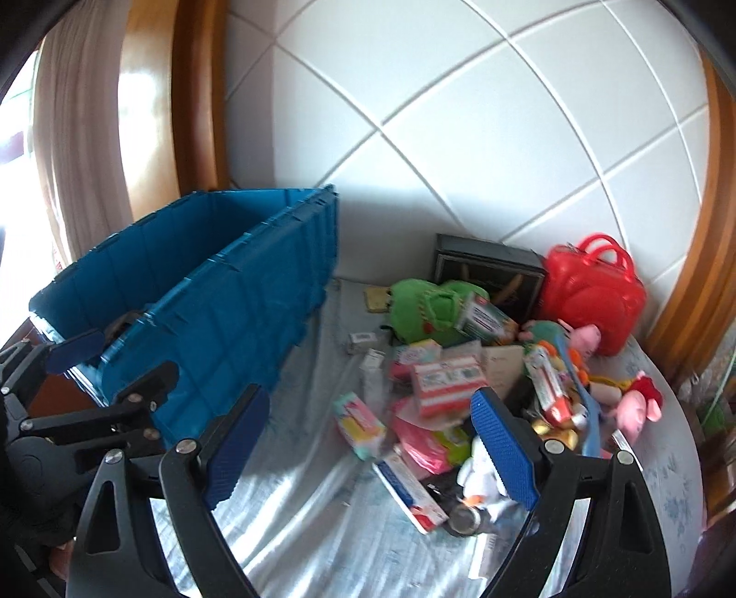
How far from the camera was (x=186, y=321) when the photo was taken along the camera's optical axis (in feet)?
0.747

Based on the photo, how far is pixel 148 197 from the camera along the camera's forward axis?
0.657 meters

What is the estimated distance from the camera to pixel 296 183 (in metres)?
0.719

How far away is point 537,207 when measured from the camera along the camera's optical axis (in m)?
0.606

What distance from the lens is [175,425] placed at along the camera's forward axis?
21.7cm

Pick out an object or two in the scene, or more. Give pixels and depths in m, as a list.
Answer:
- blue bin (221,299): 0.274 m

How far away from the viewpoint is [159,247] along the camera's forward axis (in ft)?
1.734

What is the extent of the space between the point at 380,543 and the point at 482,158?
797 millimetres

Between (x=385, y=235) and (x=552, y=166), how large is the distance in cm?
50.0

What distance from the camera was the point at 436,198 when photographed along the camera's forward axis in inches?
26.25

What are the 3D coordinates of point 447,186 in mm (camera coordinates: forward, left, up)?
(641, -203, 315)

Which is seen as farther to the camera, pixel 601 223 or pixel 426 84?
pixel 601 223

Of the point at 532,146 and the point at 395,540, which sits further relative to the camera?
the point at 532,146

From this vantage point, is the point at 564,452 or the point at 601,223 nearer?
the point at 564,452

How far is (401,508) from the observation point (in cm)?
34.0

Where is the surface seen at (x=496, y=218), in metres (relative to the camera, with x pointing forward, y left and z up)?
(0.656, -0.338, 0.242)

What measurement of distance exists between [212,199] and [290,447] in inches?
25.86

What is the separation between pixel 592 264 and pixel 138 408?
753mm
